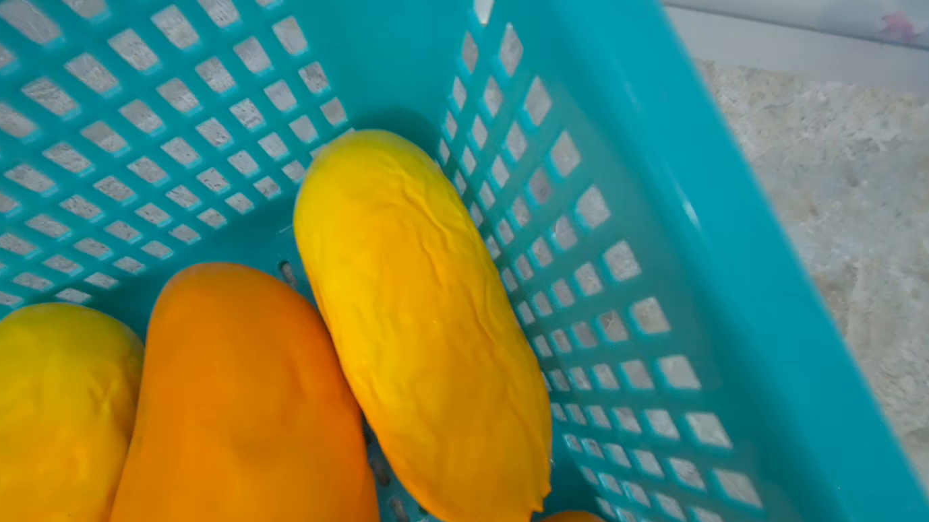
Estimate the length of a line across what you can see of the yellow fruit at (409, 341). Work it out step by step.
Physical size ~ 4.9 cm
Edges: (344, 371), (507, 299)
Size in the image = sqrt((507 - 344)**2 + (371 - 299)**2) = 178 px
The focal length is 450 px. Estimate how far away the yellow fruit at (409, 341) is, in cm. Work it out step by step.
Distance = focal length * physical size / size in the image = 450 * 4.9 / 178 = 12.4 cm
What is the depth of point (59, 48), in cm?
9.7
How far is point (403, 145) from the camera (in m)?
0.132
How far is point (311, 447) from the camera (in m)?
0.120
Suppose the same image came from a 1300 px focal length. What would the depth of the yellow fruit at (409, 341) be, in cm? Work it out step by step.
Distance = focal length * physical size / size in the image = 1300 * 4.9 / 178 = 35.8 cm
